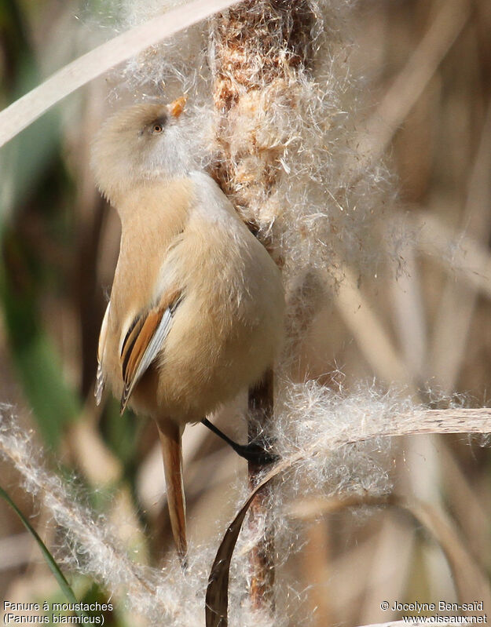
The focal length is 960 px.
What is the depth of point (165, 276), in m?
0.25
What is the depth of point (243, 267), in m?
0.25
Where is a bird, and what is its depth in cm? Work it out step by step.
Location: (179, 288)
Endpoints: (157, 103), (185, 561)
Size in pixels = √((185 - 157)² + (561 - 103)²) = 459 px
Real size ≈ 12.4 cm
Depth = focal length · real size / size in pixels = 960 · 12.4 / 459 = 25.9 cm
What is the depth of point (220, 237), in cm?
24.9
